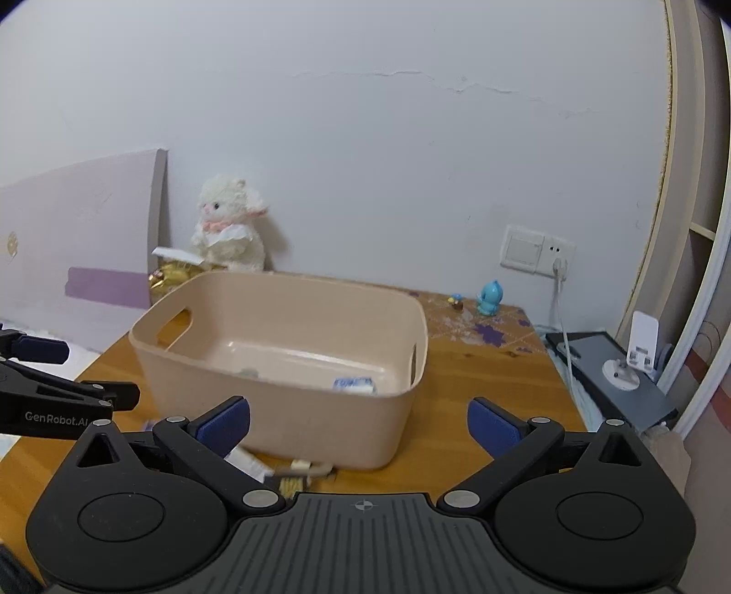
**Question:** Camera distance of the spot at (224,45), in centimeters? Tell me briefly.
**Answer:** Looking through the camera, the spot at (224,45) is about 51.9 cm away.

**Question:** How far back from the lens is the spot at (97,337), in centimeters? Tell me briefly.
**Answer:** Measured from the camera, the spot at (97,337) is 76.4 cm away.

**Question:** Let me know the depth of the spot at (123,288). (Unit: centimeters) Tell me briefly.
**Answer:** The distance from the camera to the spot at (123,288) is 70.2 cm.

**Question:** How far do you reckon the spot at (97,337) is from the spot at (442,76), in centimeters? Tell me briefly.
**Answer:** Measured point to point, the spot at (97,337) and the spot at (442,76) are 109.1 cm apart.

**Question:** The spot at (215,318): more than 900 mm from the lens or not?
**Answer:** no

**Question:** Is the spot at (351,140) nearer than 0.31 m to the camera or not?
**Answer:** no

